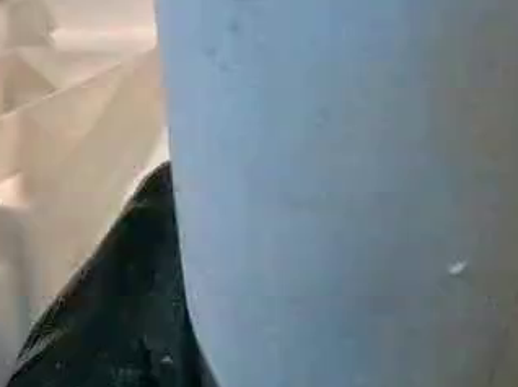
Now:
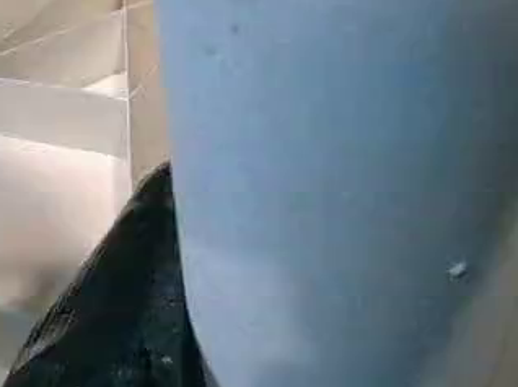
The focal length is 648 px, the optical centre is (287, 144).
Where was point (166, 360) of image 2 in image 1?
on the gripper
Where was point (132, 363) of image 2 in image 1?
on the gripper
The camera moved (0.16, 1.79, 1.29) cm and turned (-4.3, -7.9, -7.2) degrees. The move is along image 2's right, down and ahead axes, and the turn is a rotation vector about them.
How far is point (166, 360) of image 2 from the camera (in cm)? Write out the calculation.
Match in image 1: it moves with the camera, so can't triangulate
Depth ≈ 6.6 cm
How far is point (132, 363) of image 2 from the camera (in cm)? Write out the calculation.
Match in image 1: it moves with the camera, so can't triangulate
Depth ≈ 6.2 cm
